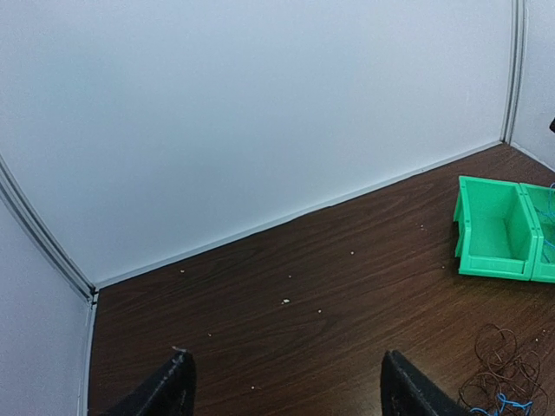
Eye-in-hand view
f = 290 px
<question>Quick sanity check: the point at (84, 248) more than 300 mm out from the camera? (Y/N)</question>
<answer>Y.</answer>
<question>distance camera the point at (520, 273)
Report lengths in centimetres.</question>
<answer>Roughly 32.7 cm.</answer>
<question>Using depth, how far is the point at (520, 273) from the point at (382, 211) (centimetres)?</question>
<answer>Roughly 28.4 cm.</answer>
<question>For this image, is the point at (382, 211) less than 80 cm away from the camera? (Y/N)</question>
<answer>Y.</answer>
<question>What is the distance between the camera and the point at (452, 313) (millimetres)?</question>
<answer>Roughly 350 mm.</answer>
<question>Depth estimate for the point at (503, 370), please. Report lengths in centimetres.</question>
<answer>Roughly 26.4 cm.</answer>
